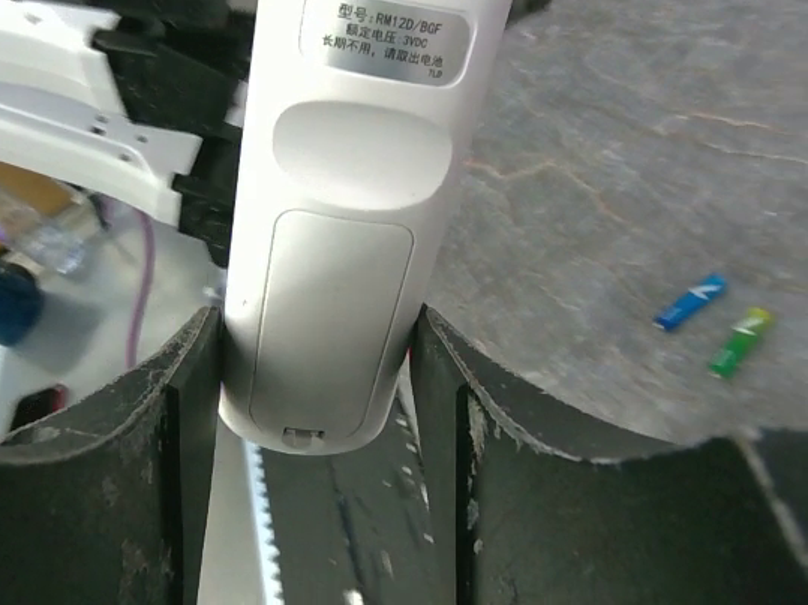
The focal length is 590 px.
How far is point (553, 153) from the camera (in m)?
0.440
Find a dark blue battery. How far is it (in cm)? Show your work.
Pixel: (712, 286)
Edges: (659, 326), (723, 277)
Apparent span = √((723 - 659)² + (326 - 277)²) = 81 px
Physical span ≈ 4.4 cm
Depth = focal length × physical span / apparent span = 590 × 4.4 / 81 = 32.0 cm
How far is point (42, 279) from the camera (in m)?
0.775
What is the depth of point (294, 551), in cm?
38.0
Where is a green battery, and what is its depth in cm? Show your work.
Pixel: (750, 328)
Edges: (714, 374), (764, 310)
Apparent span = √((764 - 714)² + (374 - 310)²) = 81 px
Physical span ≈ 4.3 cm
Depth = focal length × physical span / apparent span = 590 × 4.3 / 81 = 31.3 cm
